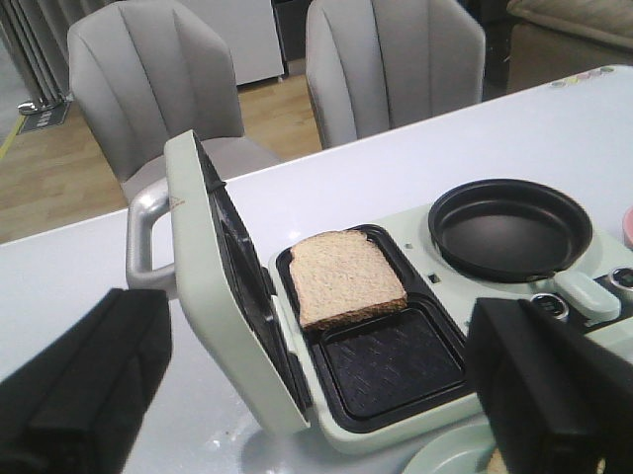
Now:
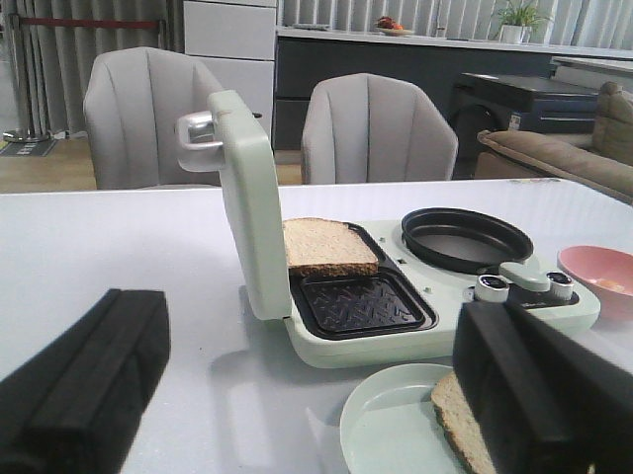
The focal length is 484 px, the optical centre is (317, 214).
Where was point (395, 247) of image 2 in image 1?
[424, 254]
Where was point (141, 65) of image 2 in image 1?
[118, 25]
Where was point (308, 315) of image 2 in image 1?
[333, 393]
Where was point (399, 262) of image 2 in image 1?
[431, 280]
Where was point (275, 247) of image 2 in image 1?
[268, 389]
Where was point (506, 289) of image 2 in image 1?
[565, 315]
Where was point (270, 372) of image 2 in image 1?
[306, 455]
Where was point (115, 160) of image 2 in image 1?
[121, 138]
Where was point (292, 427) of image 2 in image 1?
out of view
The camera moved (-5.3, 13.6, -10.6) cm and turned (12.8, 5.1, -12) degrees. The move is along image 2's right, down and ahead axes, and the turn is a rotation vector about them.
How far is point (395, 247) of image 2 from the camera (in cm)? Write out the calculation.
Match in image 1: (424, 254)
Lens distortion: small
With the camera's turn undone = (424, 254) rotated by (-12.8, -5.1, 12) degrees = (361, 383)
Shift in y = 383 - 247 = 136 px
Pixels from centre = 383 - 214 = 169 px
Depth = (focal length × move down - pixels from centre × move ahead) / shift = (484 × 13.6 - 169 × (-10.6)) / 136 = (6582.4 - (-1791.4)) / 136 = 8373.8 / 136 = 61.6 cm
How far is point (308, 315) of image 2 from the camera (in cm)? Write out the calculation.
Match in image 1: (333, 393)
Lens distortion: small
With the camera's turn undone = (333, 393) rotated by (-12.8, -5.1, 12) degrees = (235, 524)
Shift in y = 524 - 315 = 209 px
Pixels from centre = 524 - 214 = 310 px
Depth = (focal length × move down - pixels from centre × move ahead) / shift = (484 × 13.6 - 310 × (-10.6)) / 209 = (6582.4 - (-3286)) / 209 = 9868.4 / 209 = 47.2 cm
